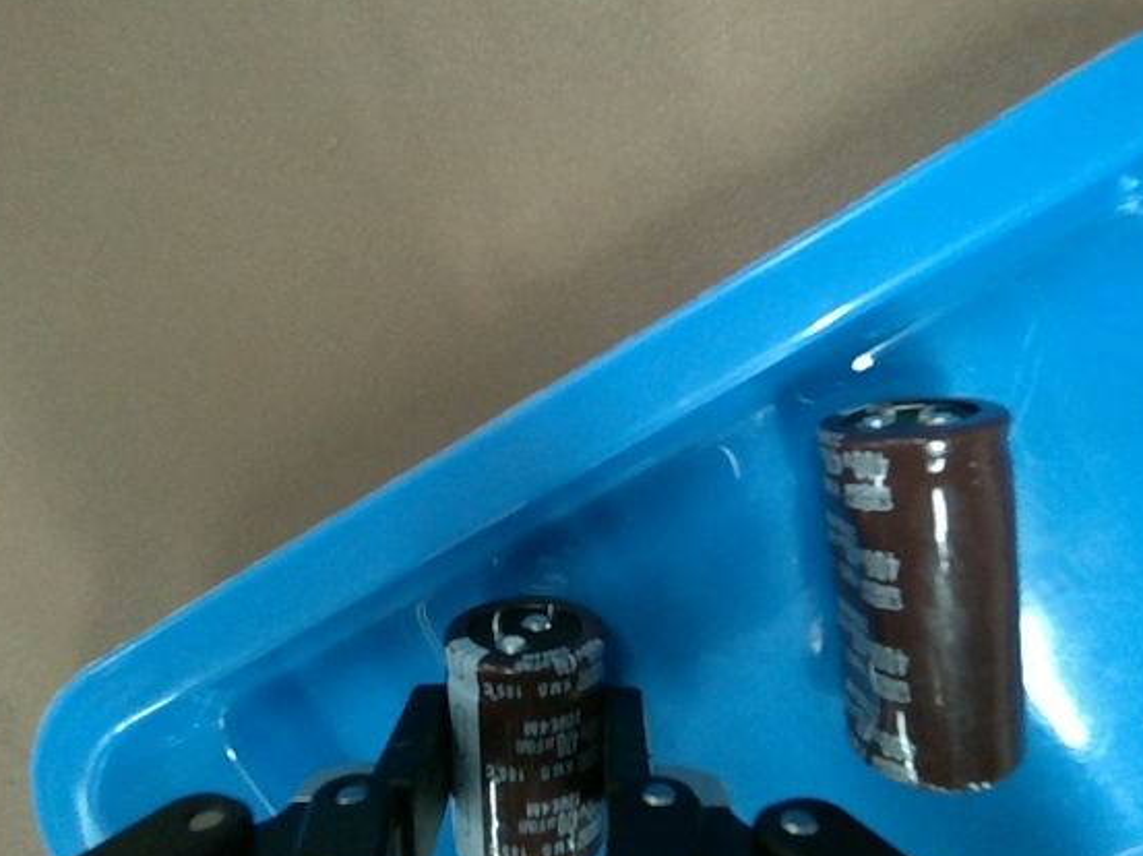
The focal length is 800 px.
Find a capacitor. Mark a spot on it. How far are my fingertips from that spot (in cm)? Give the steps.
Where the fingertips would meet: at (524, 762), depth ≈ 16.4 cm
Capacitor: at (528, 741), depth ≈ 13.8 cm
Ahead = object depth − fingertip depth = 13.8 − 16.4 = -2.6 cm
Right of the fingertips ≈ 0.2 cm
Down from the fingertips ≈ -1.4 cm
Total distance = √(ahead² + right² + down²) = √((-2.6)² + 0.2² + (-1.4)²) = 3.0 cm
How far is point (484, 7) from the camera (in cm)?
14.0
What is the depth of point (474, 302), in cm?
15.3
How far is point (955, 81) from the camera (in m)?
0.13
